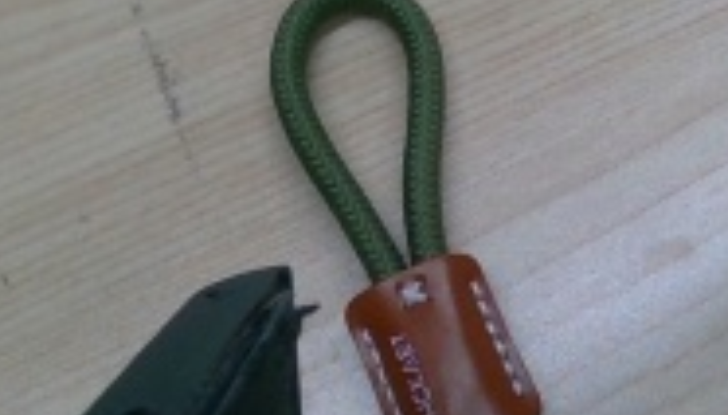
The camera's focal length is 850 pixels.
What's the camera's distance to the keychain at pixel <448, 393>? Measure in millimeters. 137 mm
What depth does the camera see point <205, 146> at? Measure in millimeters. 173 mm
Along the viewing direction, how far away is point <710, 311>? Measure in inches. 5.7 in
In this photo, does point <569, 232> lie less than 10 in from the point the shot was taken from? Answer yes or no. yes
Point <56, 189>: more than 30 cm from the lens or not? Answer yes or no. no
